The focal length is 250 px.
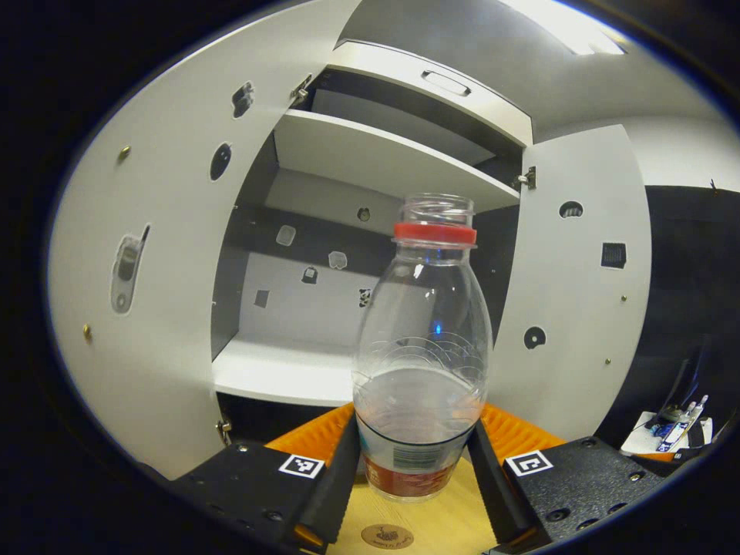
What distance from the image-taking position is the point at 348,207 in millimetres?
574

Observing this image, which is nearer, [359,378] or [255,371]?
[359,378]

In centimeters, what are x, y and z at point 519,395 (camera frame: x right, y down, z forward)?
(24.1, 22.9, 31.1)

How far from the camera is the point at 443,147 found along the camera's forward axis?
1.724ft

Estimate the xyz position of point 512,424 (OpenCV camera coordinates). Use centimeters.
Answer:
(6.5, 8.2, 8.4)

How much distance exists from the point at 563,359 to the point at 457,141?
565 mm

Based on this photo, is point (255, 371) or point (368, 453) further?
point (255, 371)

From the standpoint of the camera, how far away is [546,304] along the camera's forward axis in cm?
31.5

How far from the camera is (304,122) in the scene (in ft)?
1.045

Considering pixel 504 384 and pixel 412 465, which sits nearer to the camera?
pixel 412 465

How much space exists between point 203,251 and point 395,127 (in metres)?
0.519

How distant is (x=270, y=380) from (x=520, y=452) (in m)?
0.348

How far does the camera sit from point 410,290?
8.7cm

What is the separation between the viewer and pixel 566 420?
0.701 ft

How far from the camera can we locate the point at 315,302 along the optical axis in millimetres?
564

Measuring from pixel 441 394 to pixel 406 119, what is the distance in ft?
1.926

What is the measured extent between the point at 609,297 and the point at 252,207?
595 mm

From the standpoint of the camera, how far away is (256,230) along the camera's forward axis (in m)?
0.509

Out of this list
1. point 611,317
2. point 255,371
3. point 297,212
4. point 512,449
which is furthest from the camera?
point 297,212

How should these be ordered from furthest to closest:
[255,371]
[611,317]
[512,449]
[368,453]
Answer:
[255,371], [611,317], [368,453], [512,449]

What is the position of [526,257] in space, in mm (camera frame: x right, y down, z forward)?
(275, -42, 371)

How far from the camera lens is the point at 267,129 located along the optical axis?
255mm

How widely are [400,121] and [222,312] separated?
566mm
